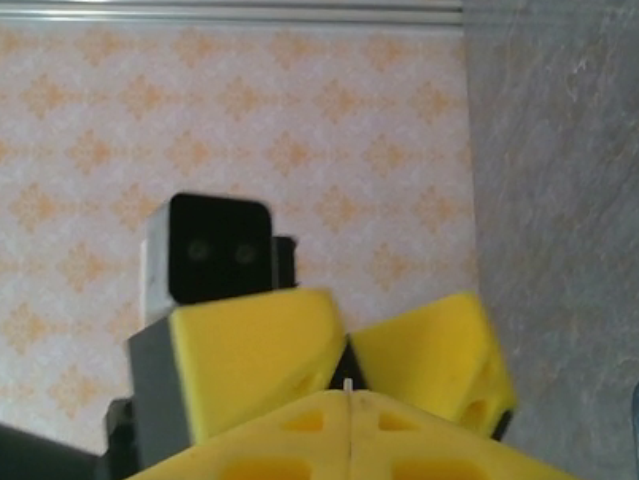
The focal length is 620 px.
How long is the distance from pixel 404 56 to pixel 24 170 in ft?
1.643

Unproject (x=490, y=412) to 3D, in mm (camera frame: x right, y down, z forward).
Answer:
(46, 46, 169)

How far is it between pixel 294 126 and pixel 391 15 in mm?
192

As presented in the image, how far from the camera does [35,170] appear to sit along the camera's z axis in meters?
0.779

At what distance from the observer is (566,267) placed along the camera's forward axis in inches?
17.97

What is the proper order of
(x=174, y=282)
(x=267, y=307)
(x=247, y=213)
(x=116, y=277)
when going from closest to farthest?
(x=267, y=307), (x=174, y=282), (x=247, y=213), (x=116, y=277)

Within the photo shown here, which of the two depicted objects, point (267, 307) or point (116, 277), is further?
point (116, 277)

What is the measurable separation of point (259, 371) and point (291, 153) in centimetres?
67.1

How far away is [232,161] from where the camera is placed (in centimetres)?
78.5

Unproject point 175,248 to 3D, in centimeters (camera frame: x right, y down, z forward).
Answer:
(-5.0, 0.3, 22.0)

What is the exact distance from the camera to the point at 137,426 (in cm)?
15.8

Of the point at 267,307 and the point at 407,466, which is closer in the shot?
the point at 407,466

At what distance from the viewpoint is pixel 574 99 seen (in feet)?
1.420

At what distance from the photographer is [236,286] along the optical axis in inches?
9.00

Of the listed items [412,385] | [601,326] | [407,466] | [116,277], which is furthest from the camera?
[116,277]

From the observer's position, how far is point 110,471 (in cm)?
17.6

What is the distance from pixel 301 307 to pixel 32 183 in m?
0.733

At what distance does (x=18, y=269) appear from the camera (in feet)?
2.518

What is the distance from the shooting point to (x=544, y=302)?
0.502m

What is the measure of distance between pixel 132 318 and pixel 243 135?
0.851ft

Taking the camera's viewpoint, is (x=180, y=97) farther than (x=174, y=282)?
Yes

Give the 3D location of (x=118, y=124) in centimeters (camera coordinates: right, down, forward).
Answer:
(-25.3, -14.6, 78.7)

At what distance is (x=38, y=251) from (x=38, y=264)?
0.050ft
